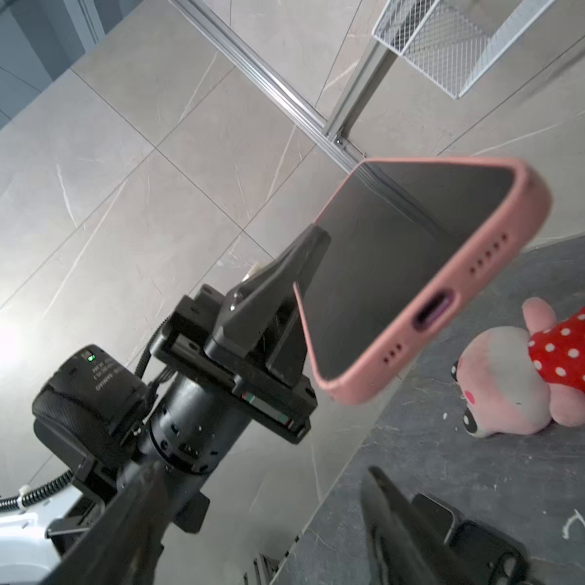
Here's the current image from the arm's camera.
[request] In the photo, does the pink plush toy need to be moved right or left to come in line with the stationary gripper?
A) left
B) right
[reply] A
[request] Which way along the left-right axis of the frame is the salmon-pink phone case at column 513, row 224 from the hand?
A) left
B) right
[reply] B
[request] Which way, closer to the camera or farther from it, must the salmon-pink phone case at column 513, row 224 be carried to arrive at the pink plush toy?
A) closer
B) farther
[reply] B
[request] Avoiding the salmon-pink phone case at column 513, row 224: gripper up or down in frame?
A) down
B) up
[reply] A
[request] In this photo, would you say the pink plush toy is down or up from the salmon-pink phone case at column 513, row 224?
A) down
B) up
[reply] A
